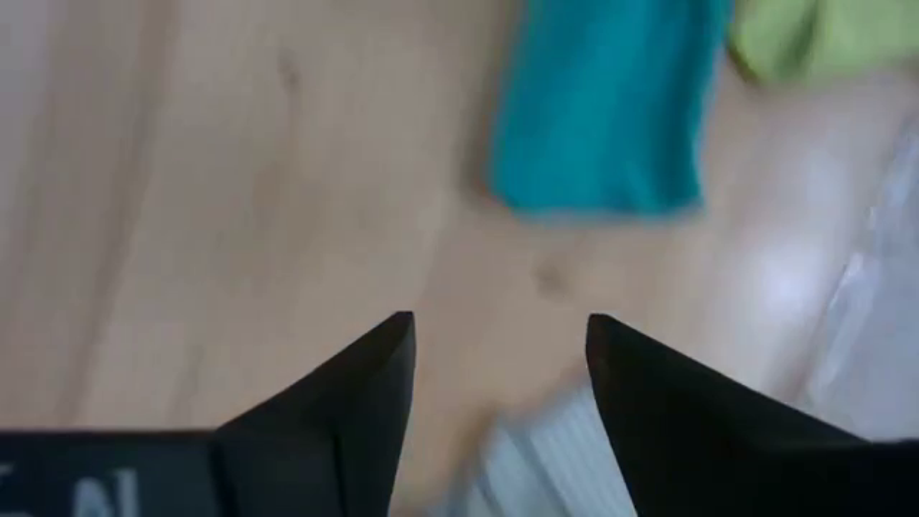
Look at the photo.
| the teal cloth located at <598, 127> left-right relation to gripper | Right. |
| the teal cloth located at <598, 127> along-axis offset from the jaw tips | 3.1 in. |
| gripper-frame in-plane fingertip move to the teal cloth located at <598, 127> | 1.6 in to the right; 1.6 in up. |
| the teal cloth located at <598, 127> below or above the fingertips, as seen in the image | Above. |
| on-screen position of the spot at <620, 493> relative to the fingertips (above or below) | Below. |
